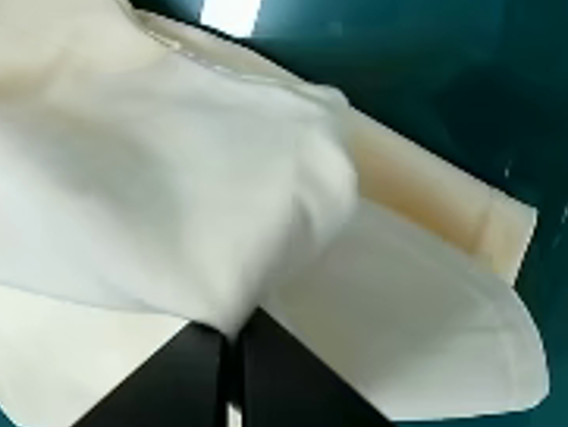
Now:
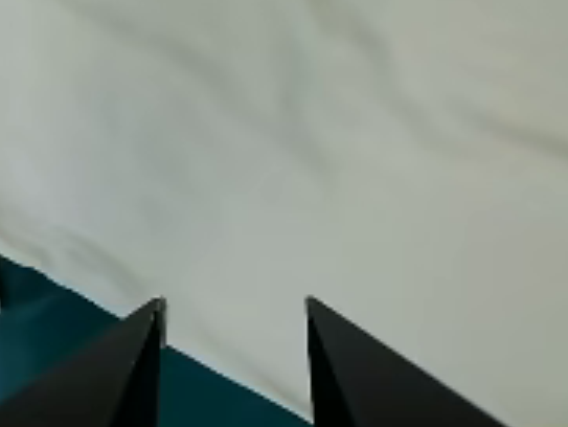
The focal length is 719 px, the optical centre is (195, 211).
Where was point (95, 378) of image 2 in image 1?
on the gripper
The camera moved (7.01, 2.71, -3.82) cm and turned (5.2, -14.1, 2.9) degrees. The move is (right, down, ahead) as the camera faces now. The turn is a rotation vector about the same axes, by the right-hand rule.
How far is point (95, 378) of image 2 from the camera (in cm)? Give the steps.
Match in image 1: it moves with the camera, so can't triangulate
Depth by eye ≈ 12.2 cm
